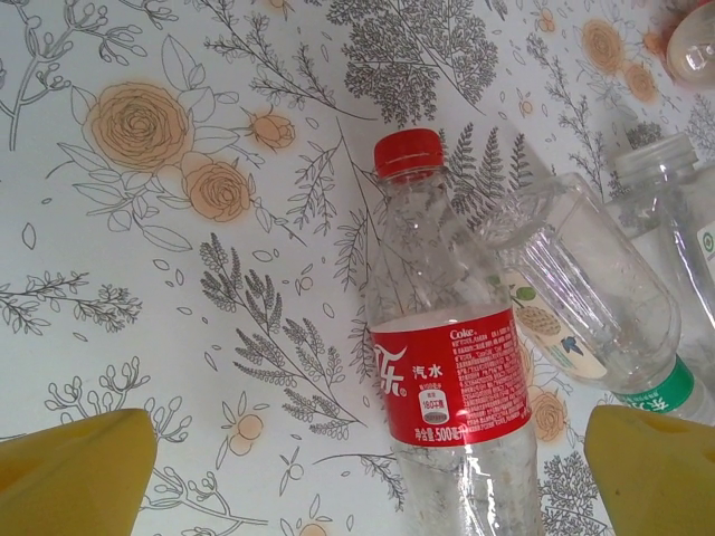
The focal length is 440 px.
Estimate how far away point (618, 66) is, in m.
0.308
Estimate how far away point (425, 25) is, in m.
0.247
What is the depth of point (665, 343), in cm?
21.2
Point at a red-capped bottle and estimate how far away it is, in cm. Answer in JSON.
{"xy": [440, 321], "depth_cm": 16.3}
